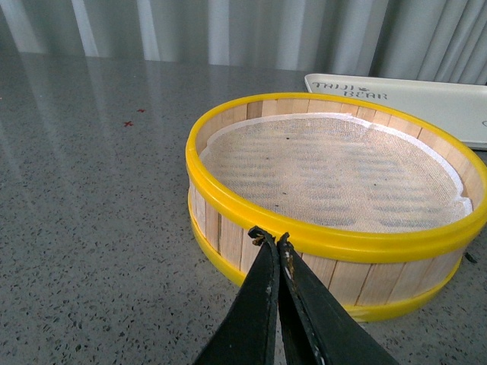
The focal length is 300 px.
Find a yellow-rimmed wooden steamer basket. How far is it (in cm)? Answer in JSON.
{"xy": [383, 275], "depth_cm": 15.9}
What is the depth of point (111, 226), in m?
0.236
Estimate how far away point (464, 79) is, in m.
0.666
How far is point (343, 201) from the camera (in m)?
0.235
